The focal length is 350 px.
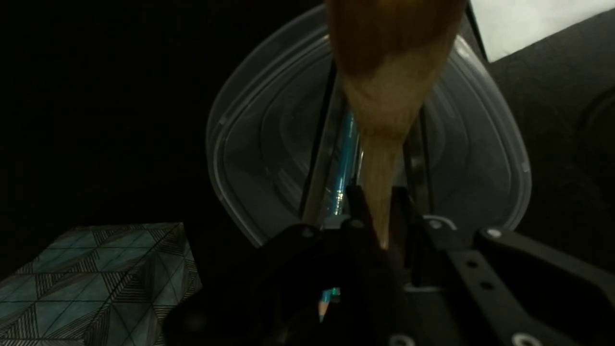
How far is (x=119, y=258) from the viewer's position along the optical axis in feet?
0.896

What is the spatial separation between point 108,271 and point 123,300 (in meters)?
0.030

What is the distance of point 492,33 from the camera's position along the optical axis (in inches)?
9.01

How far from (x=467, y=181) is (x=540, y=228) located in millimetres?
100

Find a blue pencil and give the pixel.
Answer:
(344,158)

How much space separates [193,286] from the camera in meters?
0.334

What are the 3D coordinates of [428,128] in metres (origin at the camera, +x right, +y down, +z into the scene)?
(0.084, -0.033, 0.251)

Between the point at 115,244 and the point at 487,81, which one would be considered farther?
the point at 115,244

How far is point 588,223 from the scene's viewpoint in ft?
0.908

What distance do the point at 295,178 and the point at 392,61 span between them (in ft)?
0.531

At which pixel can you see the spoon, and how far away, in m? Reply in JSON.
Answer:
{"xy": [384, 101], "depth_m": 0.134}

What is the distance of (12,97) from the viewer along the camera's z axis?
0.291 m

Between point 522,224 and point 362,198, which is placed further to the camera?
point 522,224

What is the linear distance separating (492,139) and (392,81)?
3.48 inches

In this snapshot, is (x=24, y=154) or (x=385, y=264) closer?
(x=385, y=264)

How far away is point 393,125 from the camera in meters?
0.138

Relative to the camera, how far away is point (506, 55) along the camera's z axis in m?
0.234

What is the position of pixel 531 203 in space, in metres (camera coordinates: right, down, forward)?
(0.173, 0.023, 0.276)

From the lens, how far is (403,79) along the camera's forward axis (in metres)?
0.130
